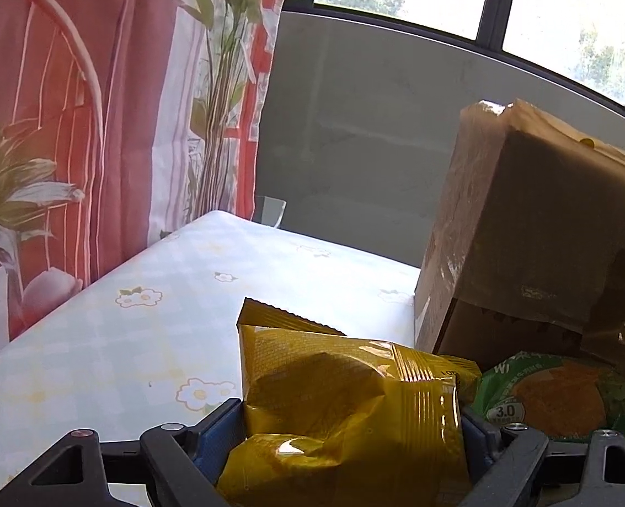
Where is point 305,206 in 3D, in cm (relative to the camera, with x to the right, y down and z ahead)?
(-2.9, -18.6, 161.7)

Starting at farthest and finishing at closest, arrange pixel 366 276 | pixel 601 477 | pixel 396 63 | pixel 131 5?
pixel 396 63 → pixel 366 276 → pixel 131 5 → pixel 601 477

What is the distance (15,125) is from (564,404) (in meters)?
0.436

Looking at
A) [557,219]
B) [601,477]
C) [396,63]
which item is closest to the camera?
[601,477]

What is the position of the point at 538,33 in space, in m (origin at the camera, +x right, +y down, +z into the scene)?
(0.909, -0.969, 1.366)

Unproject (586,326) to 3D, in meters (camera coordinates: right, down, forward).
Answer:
(0.189, 0.045, 0.237)

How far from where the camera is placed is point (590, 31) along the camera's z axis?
130.9 cm

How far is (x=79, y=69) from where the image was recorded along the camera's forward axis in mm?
319

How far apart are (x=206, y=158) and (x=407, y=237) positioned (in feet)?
3.657

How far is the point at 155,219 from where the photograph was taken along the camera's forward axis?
555 millimetres

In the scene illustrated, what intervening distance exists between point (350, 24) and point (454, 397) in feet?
4.987

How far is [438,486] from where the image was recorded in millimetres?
100

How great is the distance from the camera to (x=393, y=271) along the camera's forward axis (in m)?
0.532

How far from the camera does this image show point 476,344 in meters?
0.264

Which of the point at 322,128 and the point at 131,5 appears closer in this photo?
the point at 131,5

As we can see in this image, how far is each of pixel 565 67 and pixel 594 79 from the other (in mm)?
155

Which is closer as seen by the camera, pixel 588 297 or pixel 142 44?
pixel 588 297

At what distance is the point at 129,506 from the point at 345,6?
5.694 ft

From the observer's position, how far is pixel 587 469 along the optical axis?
63mm

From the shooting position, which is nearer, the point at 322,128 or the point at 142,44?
the point at 142,44

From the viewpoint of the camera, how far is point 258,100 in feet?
2.641

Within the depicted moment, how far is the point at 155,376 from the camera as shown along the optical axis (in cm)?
27.8

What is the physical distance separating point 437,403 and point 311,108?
4.858ft
